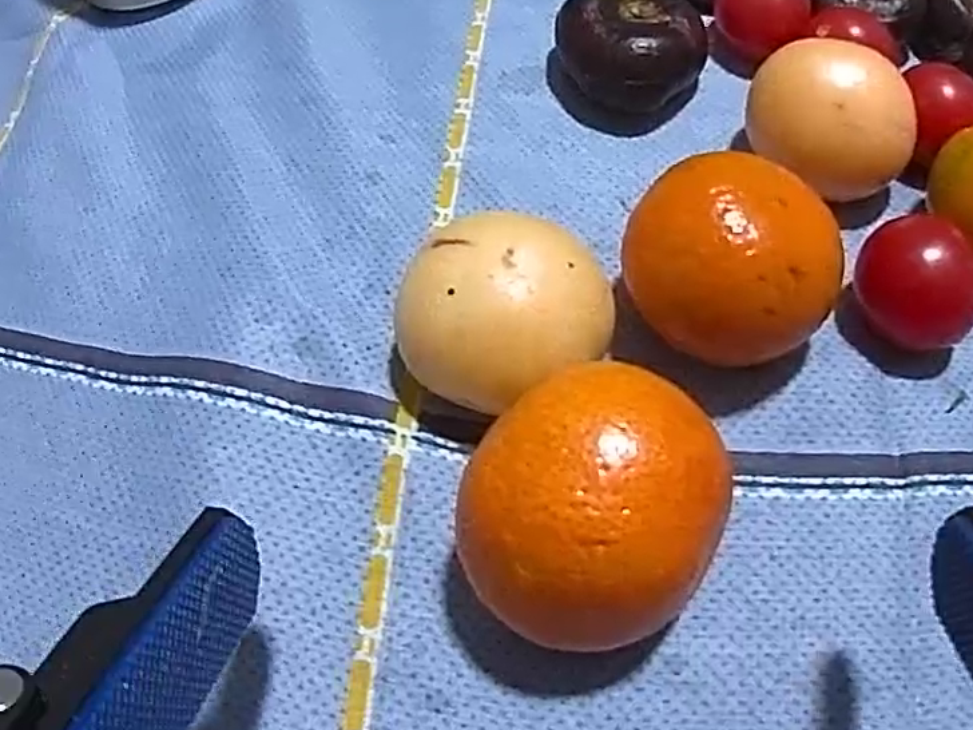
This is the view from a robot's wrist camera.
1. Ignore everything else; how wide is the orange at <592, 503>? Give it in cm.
roughly 3.8 centimetres
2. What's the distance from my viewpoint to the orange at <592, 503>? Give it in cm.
It's about 11.0 centimetres away.
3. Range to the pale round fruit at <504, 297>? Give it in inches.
It's roughly 5.8 inches from the lens.
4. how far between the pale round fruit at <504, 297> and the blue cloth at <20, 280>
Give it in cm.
I'd say 13.7 centimetres.
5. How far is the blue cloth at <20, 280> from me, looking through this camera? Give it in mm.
Somewhere near 177 millimetres.
